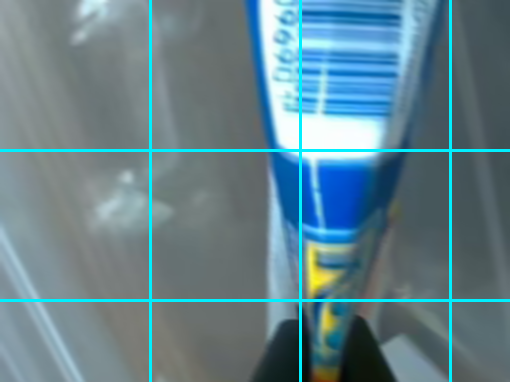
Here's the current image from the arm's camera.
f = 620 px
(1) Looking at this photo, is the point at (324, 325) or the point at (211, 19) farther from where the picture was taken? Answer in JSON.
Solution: {"estimate": "point at (211, 19)"}
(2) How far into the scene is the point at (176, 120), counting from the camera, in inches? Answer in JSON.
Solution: {"estimate_in": 8.8}
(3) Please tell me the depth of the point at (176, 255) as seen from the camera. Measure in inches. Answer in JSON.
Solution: {"estimate_in": 9.5}
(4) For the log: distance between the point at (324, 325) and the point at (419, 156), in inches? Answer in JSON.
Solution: {"estimate_in": 6.8}
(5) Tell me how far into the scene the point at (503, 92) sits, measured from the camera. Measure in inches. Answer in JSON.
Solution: {"estimate_in": 9.3}
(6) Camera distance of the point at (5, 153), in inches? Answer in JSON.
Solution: {"estimate_in": 8.6}
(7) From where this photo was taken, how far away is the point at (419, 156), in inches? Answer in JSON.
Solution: {"estimate_in": 9.5}
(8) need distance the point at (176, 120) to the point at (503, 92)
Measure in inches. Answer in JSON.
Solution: {"estimate_in": 5.1}
